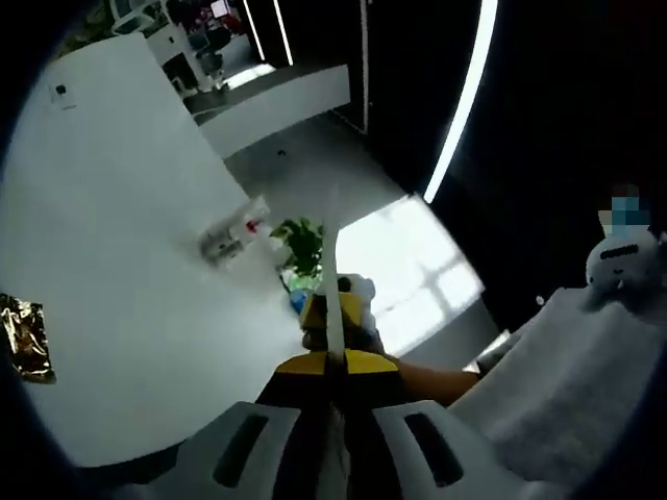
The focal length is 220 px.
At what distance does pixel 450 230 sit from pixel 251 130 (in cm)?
313.1

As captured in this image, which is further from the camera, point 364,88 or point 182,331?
point 364,88

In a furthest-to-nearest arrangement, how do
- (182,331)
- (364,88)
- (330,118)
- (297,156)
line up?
(330,118) > (297,156) > (364,88) > (182,331)

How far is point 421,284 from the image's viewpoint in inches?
103.68

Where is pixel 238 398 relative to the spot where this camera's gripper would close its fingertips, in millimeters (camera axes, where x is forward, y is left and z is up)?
(146, 157, -188)

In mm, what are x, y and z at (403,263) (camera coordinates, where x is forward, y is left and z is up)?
(2739, -852, -166)

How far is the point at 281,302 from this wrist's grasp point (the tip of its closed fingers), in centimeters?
84.6

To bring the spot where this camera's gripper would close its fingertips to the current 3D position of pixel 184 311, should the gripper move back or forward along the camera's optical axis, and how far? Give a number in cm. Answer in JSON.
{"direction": "forward", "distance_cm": 15.2}

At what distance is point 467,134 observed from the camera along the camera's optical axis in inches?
76.98

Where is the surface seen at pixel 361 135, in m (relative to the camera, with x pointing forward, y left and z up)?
(3.483, -0.417, 1.989)

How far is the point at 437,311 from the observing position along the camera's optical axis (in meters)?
2.50

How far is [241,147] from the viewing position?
107.00 inches

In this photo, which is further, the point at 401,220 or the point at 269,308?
the point at 401,220

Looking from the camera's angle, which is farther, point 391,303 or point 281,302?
point 391,303

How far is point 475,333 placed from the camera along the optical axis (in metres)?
2.37

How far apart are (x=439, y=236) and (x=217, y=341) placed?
3.00 metres

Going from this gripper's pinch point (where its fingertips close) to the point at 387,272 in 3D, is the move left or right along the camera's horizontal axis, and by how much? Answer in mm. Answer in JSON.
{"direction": "right", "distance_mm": 626}

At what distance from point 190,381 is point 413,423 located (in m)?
0.29

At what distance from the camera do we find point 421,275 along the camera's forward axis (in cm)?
267.6

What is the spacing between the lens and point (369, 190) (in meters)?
3.09

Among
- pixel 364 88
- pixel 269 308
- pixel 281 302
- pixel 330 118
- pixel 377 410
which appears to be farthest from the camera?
pixel 330 118

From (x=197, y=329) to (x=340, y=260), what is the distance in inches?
98.26

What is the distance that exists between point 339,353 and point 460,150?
9.437 ft

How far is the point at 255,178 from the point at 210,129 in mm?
1114

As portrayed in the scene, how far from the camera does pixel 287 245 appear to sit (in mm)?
1285

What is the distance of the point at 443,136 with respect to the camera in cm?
231.8

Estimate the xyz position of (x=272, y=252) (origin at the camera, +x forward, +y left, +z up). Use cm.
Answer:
(135.7, 40.8, -1.6)
